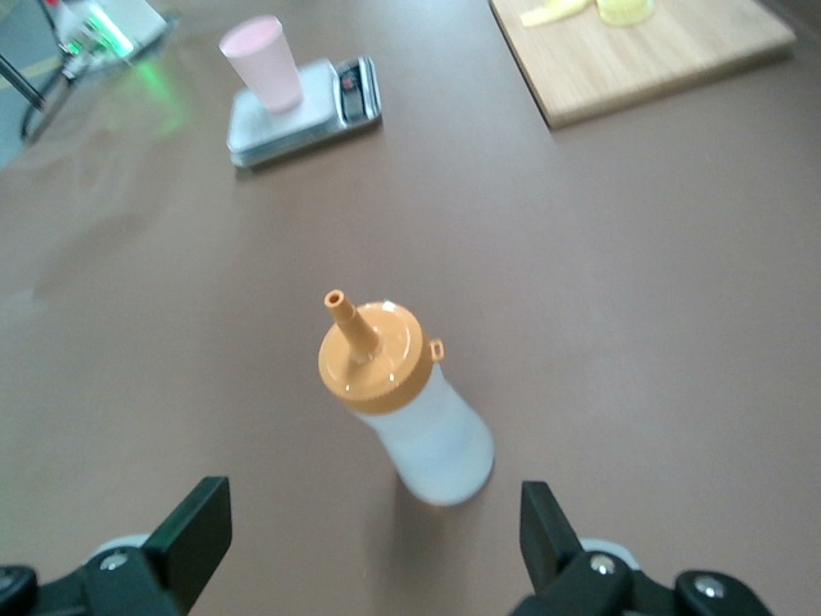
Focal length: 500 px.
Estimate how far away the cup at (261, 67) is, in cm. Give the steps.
Actual span: about 6.5 cm
Opposite edges: (240, 76), (291, 56)
Span in pixels = sqrt((291 - 240)^2 + (76 - 56)^2) = 55 px
Distance from the camera = focal length * actual span / span in pixels = 500 * 6.5 / 55 = 59.1 cm
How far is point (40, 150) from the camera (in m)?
0.87
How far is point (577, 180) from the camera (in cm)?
46.8
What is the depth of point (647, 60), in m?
0.51
